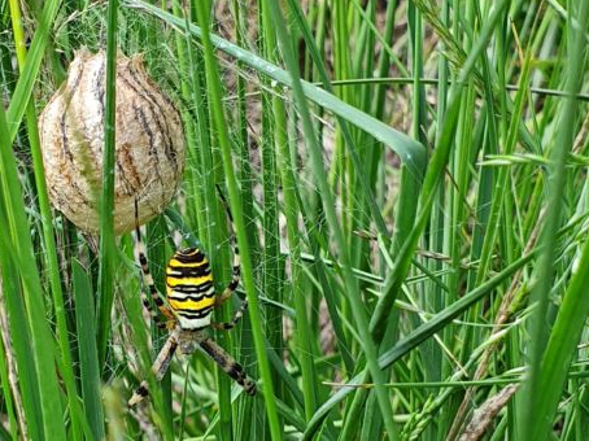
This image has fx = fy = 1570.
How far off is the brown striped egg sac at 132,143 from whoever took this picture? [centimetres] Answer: 23.5 cm.
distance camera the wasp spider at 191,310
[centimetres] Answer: 26.0 cm.
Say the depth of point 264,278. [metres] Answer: 0.270 m.
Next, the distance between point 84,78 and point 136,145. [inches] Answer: 0.5 in.
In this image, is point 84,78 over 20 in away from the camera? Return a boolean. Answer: False
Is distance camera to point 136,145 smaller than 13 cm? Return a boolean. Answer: False
